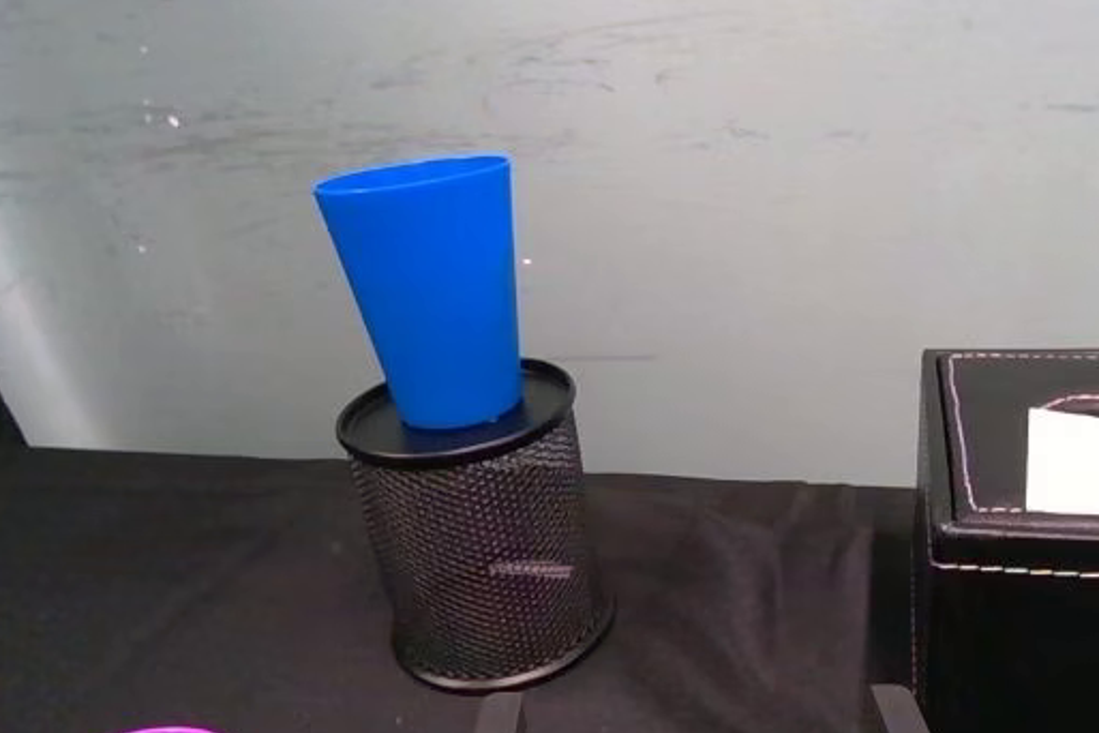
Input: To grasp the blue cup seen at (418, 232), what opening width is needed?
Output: Roughly 0.051 metres.
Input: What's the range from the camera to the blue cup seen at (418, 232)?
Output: Roughly 0.247 metres.
